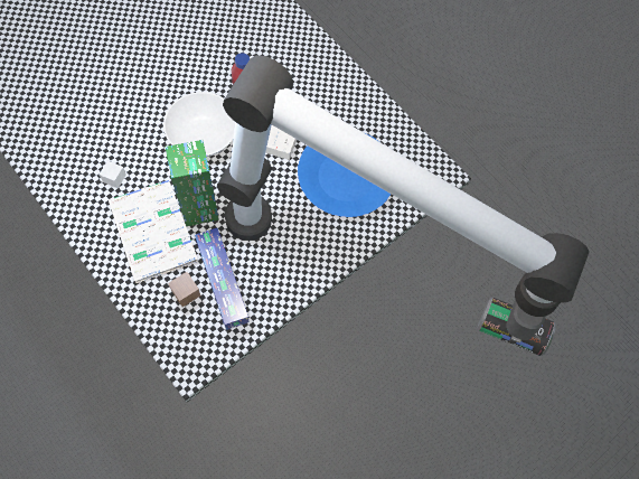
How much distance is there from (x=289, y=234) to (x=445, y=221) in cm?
47.1

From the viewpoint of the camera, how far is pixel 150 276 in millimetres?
1343

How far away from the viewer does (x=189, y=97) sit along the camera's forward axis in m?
1.454

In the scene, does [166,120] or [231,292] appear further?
[166,120]

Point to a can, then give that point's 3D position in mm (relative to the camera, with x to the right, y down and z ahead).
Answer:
(498, 327), at (316, 155, 1223)

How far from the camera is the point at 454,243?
2235 mm

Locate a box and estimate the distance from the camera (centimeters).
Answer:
(193, 181), 122.4 centimeters

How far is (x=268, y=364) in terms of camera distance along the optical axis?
2.053 m

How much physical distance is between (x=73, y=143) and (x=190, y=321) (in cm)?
47.0

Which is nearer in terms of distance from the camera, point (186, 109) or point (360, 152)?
point (360, 152)

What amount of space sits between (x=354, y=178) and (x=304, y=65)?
0.994 ft

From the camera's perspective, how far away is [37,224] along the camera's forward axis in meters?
2.181

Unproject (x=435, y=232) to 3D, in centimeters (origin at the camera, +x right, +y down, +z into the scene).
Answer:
(37.7, -2.3, 224.6)

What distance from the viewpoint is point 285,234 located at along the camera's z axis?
4.578 ft

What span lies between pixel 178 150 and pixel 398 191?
44.0 cm

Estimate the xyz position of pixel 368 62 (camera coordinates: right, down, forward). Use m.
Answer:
(0.177, -0.636, 2.486)

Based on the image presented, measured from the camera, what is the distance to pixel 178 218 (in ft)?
4.526

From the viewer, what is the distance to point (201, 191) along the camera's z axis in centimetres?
126.8

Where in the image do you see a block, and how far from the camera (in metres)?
(112, 175), 1.386 metres
